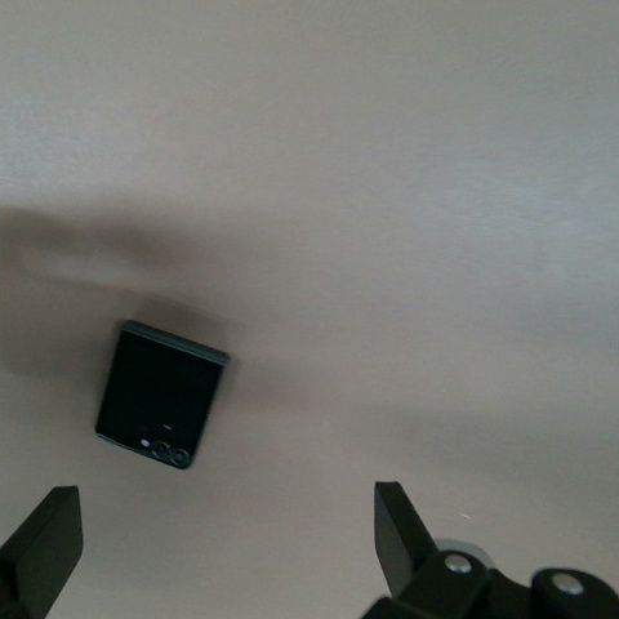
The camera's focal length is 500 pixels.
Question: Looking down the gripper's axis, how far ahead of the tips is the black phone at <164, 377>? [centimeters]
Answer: 15.6 cm

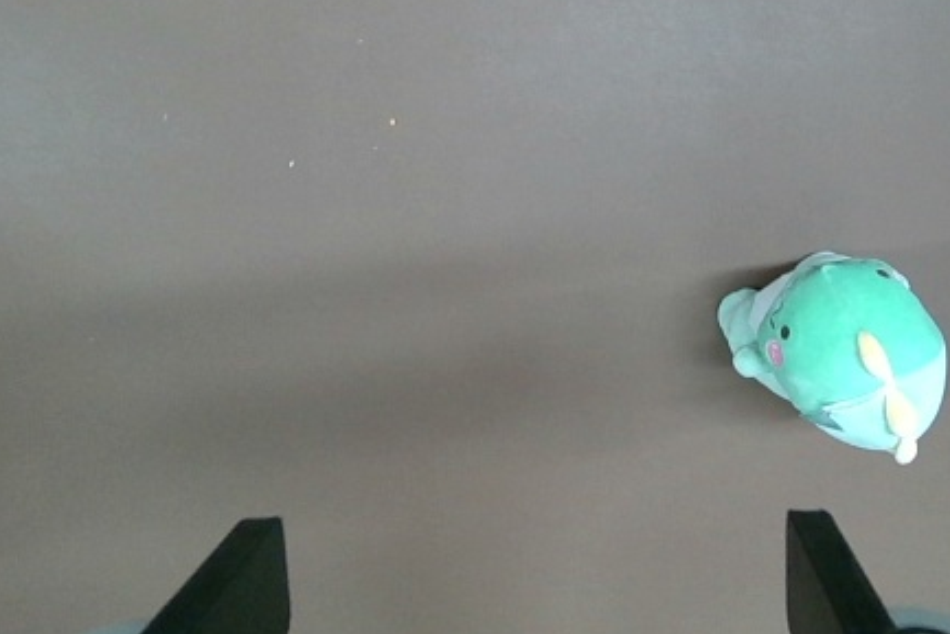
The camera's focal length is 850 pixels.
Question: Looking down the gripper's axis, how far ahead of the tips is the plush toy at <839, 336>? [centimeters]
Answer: 30.2 cm

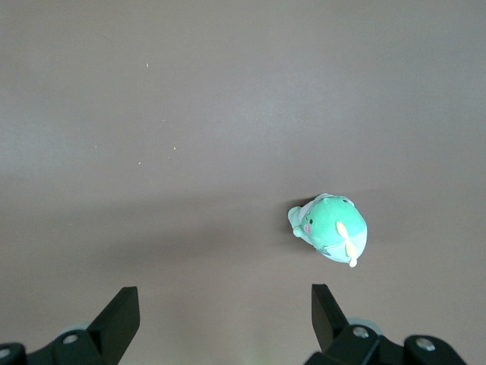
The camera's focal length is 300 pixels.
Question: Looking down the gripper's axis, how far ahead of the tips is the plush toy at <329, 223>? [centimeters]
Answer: 30.0 cm

